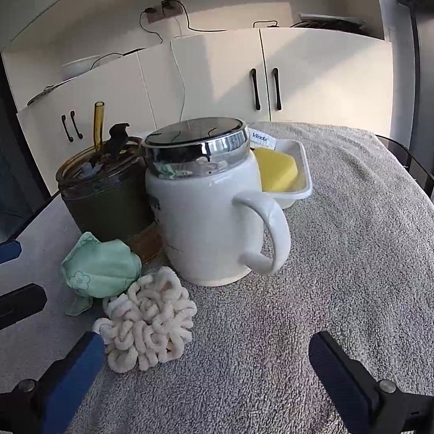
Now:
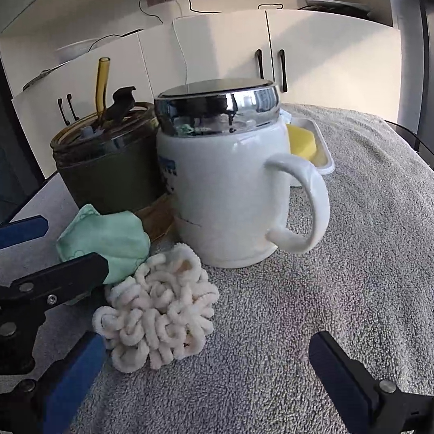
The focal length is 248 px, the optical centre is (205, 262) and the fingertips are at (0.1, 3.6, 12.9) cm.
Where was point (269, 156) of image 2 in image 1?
[236, 194]
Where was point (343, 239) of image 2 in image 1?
[315, 259]
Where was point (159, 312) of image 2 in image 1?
[146, 323]
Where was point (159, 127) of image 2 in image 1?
[147, 167]
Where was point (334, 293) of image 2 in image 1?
[301, 308]
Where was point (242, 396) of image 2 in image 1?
[214, 395]
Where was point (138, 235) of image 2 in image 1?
[127, 259]
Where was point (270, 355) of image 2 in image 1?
[239, 361]
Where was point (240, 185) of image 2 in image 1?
[214, 218]
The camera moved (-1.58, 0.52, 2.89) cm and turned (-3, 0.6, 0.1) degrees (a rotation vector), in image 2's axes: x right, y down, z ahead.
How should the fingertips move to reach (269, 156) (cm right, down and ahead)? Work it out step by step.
Match in image 1: (236, 194)
Lens distortion: too large to triangulate
Depth ~ 12.1 cm
Right of the camera ~ 3.4 cm
Down from the camera ~ -5.7 cm
Offset = (right, down, depth) - fingertips = (3.4, -5.7, 12.1) - (0.1, 3.6, 12.9) = (3.3, -9.3, -0.8) cm
Would the fingertips close on that exact spot? no
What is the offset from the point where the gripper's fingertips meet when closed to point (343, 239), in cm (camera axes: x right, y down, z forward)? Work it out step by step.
Match in image 1: (315, 259)
Lens distortion: too large to triangulate
Depth ~ 18.1 cm
Right of the camera ~ 11.3 cm
Down from the camera ~ -1.9 cm
Offset = (right, down, depth) - fingertips = (11.3, -1.9, 18.1) - (0.1, 3.6, 12.9) = (11.2, -5.5, 5.2) cm
Would the fingertips close on that exact spot? no
